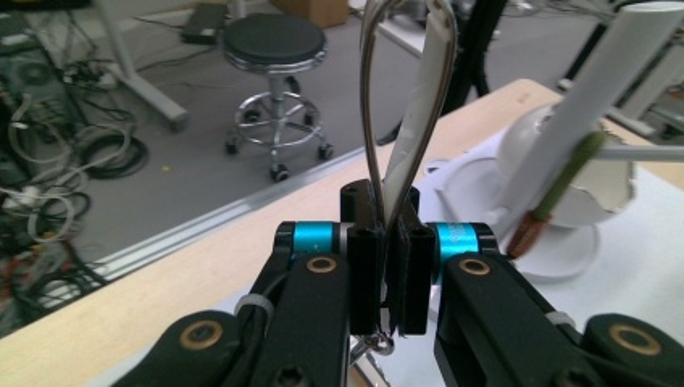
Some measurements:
Query: Which one's further back, the spot at (557, 57) or the spot at (486, 105)?
Result: the spot at (557, 57)
Query: Which one's further back, the spot at (371, 92) or the spot at (510, 313)?
Result: the spot at (371, 92)
Query: Which one's further back, the spot at (179, 286) or the spot at (142, 78)?
Result: the spot at (142, 78)
Query: Say the depth of the spot at (312, 149).
Result: 138 cm
